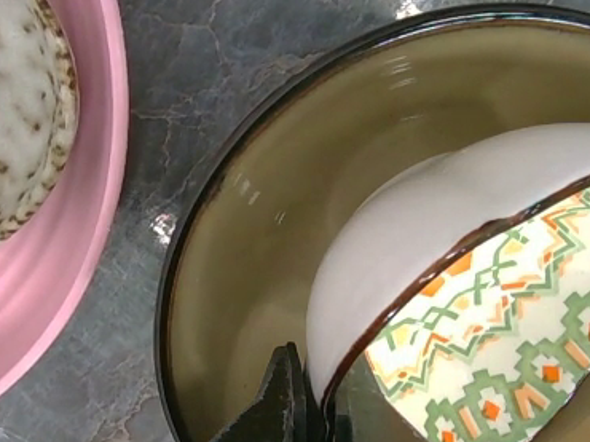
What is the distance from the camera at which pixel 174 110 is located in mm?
170

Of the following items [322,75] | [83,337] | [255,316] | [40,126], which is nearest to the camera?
[322,75]

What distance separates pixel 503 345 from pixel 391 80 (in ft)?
0.29

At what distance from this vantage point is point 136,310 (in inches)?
7.27

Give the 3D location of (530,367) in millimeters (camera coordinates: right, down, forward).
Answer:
(64, 40, 164)

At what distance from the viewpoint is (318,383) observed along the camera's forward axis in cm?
10.6

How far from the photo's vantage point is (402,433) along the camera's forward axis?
0.09 m

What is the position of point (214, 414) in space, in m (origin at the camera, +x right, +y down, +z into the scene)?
(-0.017, 0.040, 0.127)

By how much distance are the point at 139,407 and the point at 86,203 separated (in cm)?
7.7

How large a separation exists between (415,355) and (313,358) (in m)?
0.06

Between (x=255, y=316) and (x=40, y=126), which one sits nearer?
(x=255, y=316)

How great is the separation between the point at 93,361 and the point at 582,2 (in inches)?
6.81

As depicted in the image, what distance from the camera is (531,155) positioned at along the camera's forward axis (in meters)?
0.10

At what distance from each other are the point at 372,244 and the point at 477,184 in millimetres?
20

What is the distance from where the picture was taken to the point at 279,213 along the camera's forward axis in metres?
0.13

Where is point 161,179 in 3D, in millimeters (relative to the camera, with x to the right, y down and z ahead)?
(-36, -11, 174)

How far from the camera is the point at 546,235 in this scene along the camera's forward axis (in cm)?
15.5

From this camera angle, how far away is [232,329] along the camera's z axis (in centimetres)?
12.8

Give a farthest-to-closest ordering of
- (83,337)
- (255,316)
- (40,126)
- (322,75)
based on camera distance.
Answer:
1. (83,337)
2. (40,126)
3. (255,316)
4. (322,75)

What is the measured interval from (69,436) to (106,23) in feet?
0.42

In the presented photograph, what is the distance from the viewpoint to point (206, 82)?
0.17 metres

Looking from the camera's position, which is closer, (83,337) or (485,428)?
(485,428)
